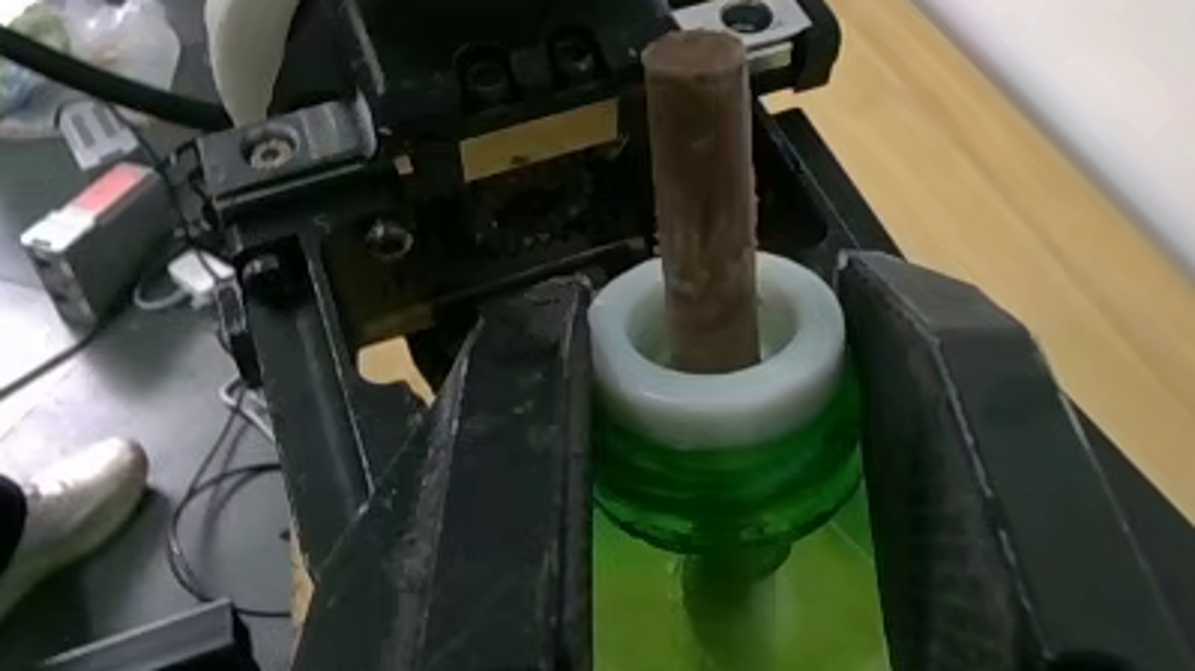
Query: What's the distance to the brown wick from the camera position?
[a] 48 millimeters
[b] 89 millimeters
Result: [b]
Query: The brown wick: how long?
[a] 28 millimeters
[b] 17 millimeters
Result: [a]
